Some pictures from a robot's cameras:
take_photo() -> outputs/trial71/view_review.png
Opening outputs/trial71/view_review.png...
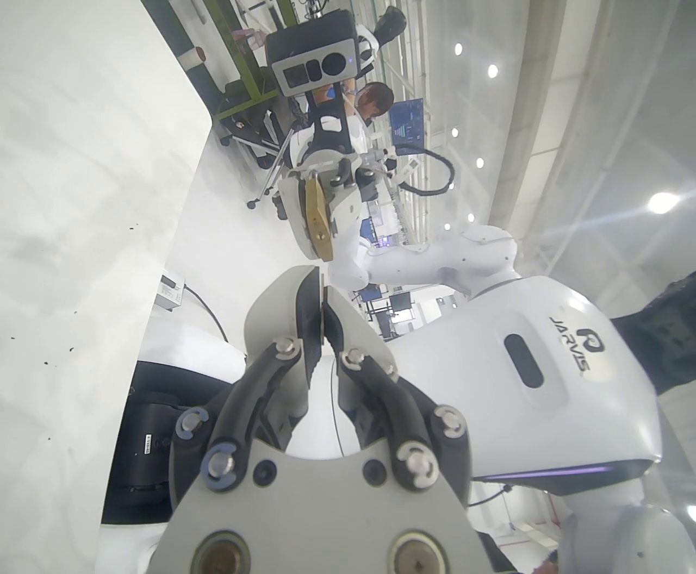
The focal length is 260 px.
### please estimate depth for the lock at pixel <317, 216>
16 cm

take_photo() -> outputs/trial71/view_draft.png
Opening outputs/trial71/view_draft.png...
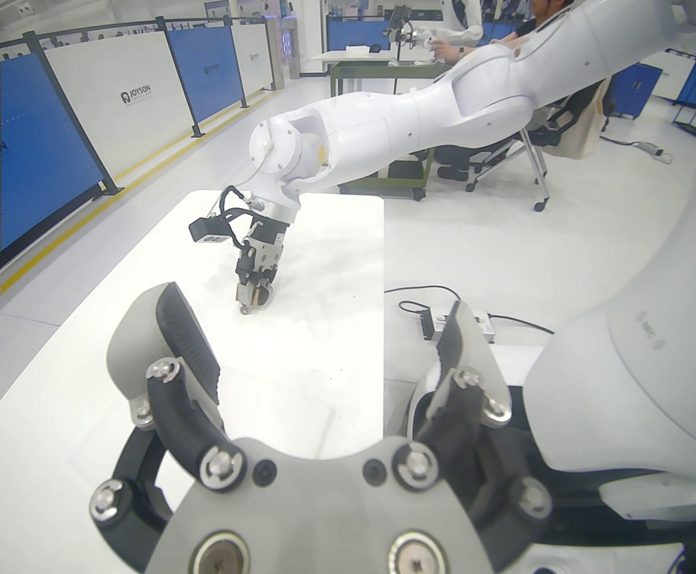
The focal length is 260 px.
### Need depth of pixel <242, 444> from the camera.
6 cm

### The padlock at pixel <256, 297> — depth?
44 cm

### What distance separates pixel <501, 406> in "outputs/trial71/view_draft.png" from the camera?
8 cm

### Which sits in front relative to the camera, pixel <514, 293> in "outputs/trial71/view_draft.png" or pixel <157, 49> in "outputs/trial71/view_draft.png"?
Pixel <514, 293> in "outputs/trial71/view_draft.png"

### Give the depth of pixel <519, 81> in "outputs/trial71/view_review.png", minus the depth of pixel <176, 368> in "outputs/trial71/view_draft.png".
383 cm

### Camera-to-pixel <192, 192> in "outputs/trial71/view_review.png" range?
140 cm

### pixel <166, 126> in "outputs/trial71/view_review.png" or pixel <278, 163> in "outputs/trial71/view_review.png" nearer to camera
Pixel <166, 126> in "outputs/trial71/view_review.png"

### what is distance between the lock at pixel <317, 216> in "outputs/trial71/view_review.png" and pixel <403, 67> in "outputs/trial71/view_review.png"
594 cm

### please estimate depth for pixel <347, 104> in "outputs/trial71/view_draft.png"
33 cm

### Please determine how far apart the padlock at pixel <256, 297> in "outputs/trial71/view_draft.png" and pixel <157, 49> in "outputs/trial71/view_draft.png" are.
320 cm

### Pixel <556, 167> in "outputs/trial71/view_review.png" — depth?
419 cm

